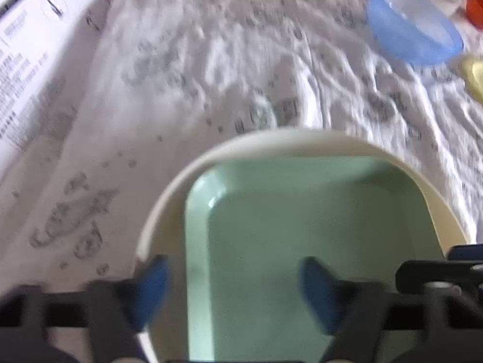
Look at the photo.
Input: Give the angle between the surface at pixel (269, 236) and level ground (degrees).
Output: around 2 deg
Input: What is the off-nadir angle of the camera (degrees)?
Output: around 31 deg
